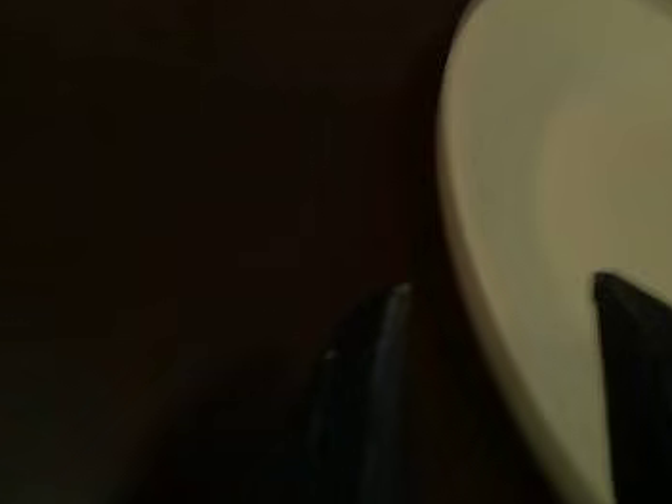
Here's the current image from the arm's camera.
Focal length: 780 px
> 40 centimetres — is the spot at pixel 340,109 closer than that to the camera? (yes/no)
Yes
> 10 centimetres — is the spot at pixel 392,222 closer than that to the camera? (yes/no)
No
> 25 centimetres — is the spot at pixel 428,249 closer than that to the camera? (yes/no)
Yes
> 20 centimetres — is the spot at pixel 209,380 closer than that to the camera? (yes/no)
Yes
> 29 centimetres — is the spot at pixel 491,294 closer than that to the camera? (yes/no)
Yes
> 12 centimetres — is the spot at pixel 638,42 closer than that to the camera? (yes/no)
No
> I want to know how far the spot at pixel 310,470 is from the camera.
Roughly 7.6 centimetres
